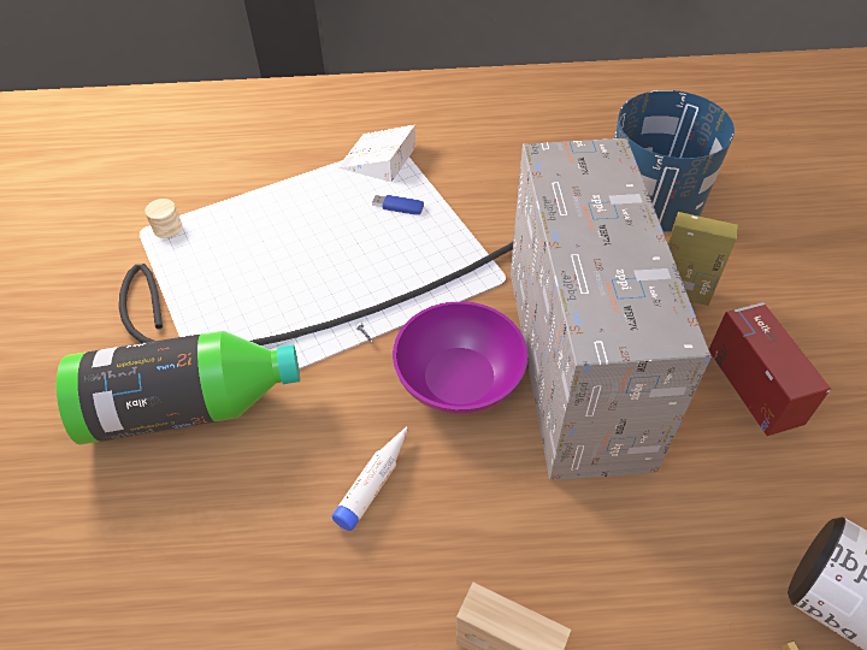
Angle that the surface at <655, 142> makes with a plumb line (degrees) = 2
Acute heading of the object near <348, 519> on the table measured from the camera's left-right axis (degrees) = 60
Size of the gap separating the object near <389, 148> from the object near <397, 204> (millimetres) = 27
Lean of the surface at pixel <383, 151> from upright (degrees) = 65
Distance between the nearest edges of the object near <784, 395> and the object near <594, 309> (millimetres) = 73
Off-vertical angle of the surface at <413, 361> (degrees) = 44
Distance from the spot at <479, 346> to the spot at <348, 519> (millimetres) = 189
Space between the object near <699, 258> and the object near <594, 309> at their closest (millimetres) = 44
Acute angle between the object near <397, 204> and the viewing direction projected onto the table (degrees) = 74
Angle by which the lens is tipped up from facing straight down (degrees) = 39
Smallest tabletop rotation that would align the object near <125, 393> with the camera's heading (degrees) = 80
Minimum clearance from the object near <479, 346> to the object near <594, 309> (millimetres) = 5
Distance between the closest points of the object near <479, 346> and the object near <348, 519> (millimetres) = 22
